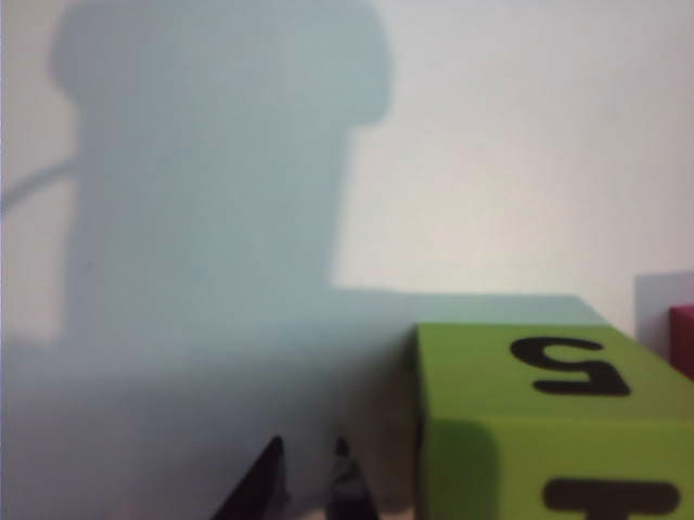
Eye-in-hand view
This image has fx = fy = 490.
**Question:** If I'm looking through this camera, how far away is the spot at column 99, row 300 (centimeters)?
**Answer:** 13.4 centimeters

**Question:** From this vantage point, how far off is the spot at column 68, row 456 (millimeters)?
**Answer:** 142 millimeters

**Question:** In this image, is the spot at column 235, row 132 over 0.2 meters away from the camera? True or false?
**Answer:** false

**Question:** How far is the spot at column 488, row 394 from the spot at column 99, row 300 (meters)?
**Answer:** 0.105 meters

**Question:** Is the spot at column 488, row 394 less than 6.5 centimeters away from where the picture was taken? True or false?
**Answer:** false

